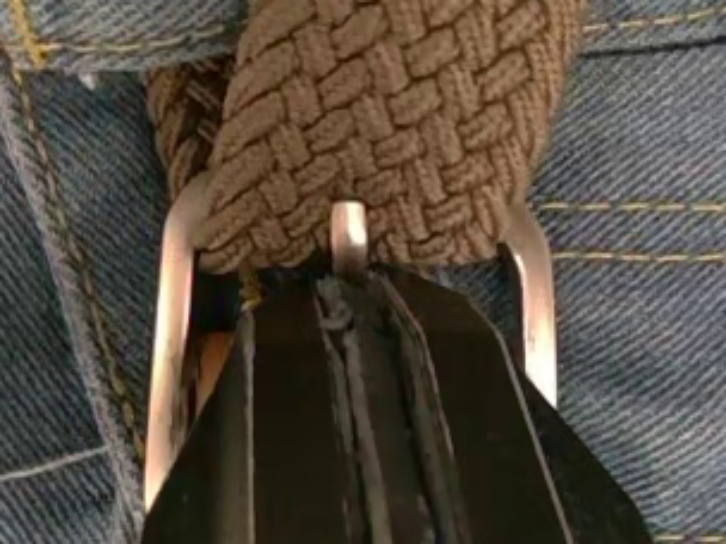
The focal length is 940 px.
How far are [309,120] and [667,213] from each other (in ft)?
0.143

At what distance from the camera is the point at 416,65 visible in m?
0.080

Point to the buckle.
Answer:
(173, 344)

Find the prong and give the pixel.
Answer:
[349,232]

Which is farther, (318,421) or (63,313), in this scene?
(63,313)

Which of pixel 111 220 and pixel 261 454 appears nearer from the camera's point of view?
pixel 261 454

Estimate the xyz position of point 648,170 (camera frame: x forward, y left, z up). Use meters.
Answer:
(0.102, -0.030, 0.011)

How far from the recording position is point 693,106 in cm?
10.3

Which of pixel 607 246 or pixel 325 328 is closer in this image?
pixel 325 328

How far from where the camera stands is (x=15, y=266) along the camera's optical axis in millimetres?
100

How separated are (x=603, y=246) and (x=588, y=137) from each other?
0.039 ft

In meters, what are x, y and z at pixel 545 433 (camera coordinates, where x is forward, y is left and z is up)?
(0.068, -0.013, -0.011)

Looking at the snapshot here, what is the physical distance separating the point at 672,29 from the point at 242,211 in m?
0.051

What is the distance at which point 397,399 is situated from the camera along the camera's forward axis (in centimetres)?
7.1

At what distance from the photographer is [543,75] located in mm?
83

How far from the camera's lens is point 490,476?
6.4cm

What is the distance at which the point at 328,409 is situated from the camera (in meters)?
0.065

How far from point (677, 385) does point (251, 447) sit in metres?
0.056

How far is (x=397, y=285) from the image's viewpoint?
0.082 metres
